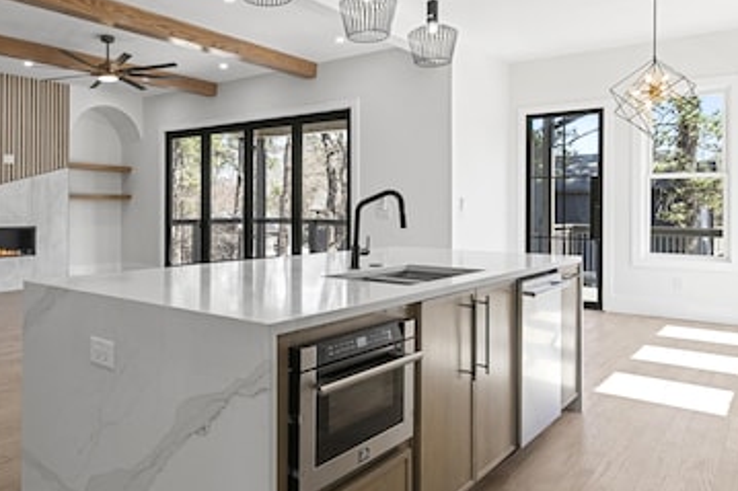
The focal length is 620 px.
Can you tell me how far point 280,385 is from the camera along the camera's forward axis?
156 cm

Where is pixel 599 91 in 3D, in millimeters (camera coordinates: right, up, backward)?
(2457, 1723, -7371)

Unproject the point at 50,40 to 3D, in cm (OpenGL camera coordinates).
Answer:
(-343, 222, -612)

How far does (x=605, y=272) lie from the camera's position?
7518mm

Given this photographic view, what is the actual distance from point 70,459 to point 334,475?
0.90m

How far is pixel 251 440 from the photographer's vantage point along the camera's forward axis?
154cm

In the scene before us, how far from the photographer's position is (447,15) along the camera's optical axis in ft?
19.3

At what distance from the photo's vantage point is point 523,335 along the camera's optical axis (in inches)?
119

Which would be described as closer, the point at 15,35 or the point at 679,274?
the point at 15,35

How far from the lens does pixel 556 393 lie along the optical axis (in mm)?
3512

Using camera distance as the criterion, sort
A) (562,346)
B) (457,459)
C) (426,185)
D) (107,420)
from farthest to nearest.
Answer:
(426,185) → (562,346) → (457,459) → (107,420)

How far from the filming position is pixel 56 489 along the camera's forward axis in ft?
6.58

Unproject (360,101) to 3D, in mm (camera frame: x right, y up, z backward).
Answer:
(-132, 1671, -7222)

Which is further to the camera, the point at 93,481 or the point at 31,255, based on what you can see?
the point at 31,255

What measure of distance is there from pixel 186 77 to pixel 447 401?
6941 millimetres

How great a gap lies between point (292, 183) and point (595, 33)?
12.3ft

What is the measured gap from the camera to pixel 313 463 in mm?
1654

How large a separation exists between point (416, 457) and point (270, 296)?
0.77 meters

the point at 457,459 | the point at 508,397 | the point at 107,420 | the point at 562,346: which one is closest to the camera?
the point at 107,420

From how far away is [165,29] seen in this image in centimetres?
550

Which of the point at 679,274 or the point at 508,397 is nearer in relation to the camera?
the point at 508,397

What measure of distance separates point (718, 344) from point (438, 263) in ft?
12.7

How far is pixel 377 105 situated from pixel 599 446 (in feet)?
15.3
